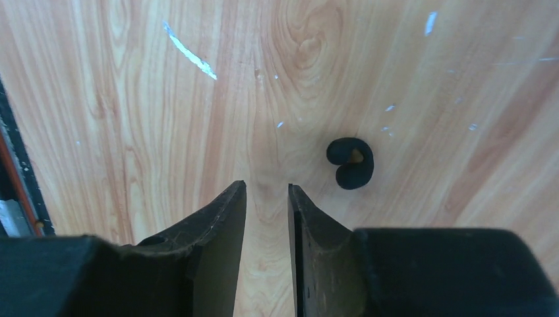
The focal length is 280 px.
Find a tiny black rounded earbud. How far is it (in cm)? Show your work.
Position in the image: (348, 151)
Edge pixels: (343, 138), (362, 186)
Apparent size = √((362 - 343)² + (186 - 138)²) = 52 px
Actual size ≈ 2.6 cm
Depth = focal length · actual size / apparent size = 280 · 2.6 / 52 = 14.0 cm
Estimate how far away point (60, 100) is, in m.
0.162
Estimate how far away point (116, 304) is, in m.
0.040
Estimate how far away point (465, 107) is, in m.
0.129
